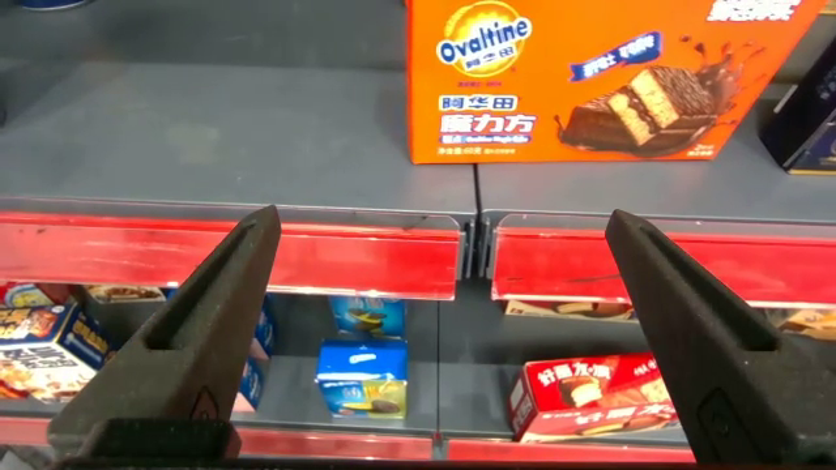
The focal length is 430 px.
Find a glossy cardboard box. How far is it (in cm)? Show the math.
Pixel: (594, 78)
Opposite edges: (408, 82), (770, 82)
Size in the image = 770 - 408 = 362 px
Physical size ≈ 19.2 cm
Depth = focal length · physical size / size in the image = 430 · 19.2 / 362 = 22.8 cm
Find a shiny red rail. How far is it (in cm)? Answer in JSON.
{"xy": [366, 255], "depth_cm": 23.6}
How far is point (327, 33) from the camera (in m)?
0.352
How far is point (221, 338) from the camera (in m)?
0.084
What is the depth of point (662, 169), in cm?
26.6
